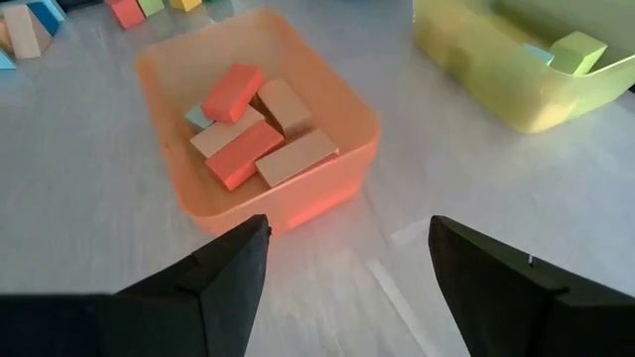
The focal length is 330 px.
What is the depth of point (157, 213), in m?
0.251
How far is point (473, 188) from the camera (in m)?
0.244
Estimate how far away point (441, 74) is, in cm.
32.2
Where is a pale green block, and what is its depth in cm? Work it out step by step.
Pixel: (576, 50)
Opposite edges: (554, 44), (594, 63)
Apparent size = √((594 − 554)² + (63 − 44)²) = 44 px
Actual size ≈ 3.8 cm
Distance = focal length × actual size ÷ apparent size = 330 × 3.8 ÷ 44 = 28.5 cm
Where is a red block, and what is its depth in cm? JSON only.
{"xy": [223, 107], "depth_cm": 26.7}
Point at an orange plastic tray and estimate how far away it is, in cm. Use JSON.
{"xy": [184, 63], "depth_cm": 27.9}
